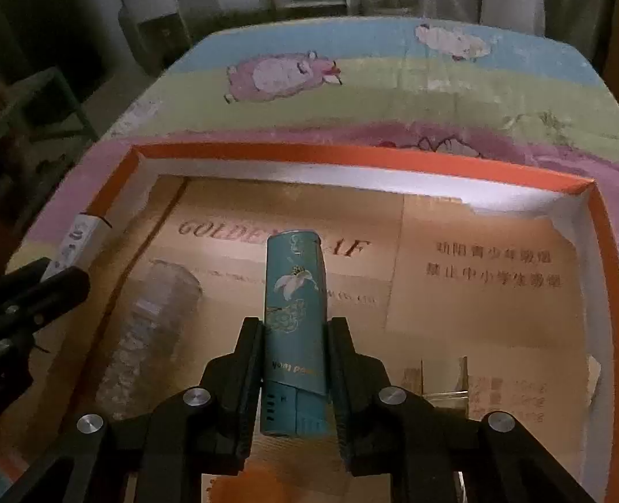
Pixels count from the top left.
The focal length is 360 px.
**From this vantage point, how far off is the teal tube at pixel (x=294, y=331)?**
Approx. 4.7in

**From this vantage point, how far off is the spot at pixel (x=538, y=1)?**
Approx. 30.4in

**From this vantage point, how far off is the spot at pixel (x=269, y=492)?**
Approx. 4.4in

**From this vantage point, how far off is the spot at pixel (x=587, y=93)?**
Approx. 9.9in

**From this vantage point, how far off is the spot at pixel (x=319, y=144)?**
Approx. 7.5in

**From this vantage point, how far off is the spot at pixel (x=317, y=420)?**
Approx. 4.1in

